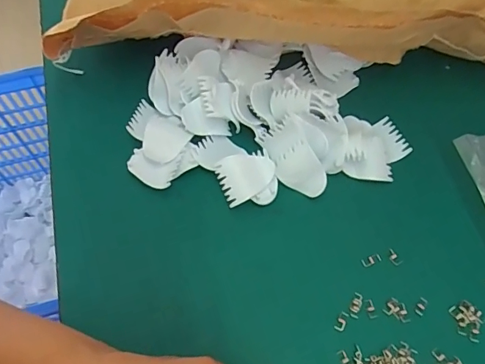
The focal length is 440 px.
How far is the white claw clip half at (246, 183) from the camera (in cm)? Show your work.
Edges: (214, 171), (275, 171)
True span ~ 5.0 cm
Span in the image = 275 - 214 = 61 px
Distance = focal length * true span / span in the image = 440 * 5.0 / 61 = 36.1 cm
